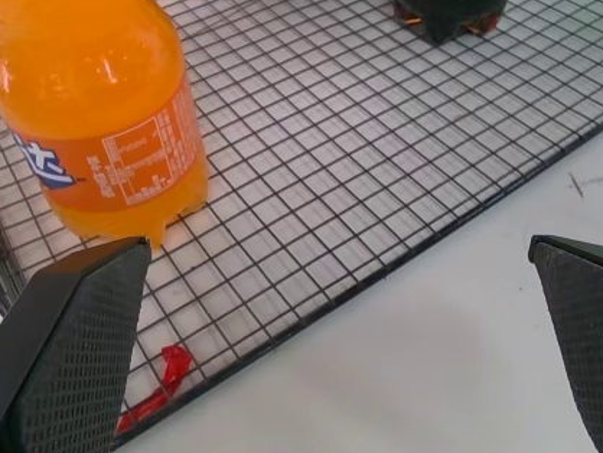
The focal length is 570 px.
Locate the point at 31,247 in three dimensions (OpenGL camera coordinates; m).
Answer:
(-0.108, -0.008, -0.226)

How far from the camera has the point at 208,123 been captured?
0.269 m

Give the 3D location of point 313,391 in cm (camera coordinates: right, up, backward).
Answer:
(0.4, -5.3, -18.6)

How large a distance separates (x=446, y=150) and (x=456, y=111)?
0.089 ft

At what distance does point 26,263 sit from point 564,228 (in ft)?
0.684

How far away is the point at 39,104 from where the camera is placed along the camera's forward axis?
0.540ft

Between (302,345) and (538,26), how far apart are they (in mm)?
223

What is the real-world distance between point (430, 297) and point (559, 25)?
19.0 centimetres

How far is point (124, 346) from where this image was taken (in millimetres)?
93

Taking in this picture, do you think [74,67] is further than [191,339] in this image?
No

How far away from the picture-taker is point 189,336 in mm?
200

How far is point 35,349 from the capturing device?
6.6 cm

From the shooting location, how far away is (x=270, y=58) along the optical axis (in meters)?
0.298

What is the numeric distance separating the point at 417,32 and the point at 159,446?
0.787ft

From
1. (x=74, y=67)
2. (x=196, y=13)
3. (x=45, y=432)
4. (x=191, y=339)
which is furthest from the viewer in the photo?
(x=196, y=13)

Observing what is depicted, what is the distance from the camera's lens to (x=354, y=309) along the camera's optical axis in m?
0.204

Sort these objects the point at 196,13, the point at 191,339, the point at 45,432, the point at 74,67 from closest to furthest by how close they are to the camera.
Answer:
the point at 45,432 < the point at 74,67 < the point at 191,339 < the point at 196,13

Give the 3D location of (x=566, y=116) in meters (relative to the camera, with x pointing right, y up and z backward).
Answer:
(0.120, 0.050, -0.259)

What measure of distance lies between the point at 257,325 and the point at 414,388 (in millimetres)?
57

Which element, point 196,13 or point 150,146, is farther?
point 196,13

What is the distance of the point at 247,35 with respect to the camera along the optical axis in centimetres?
31.2

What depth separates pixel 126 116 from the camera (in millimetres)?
174

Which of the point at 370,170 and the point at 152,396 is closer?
the point at 152,396
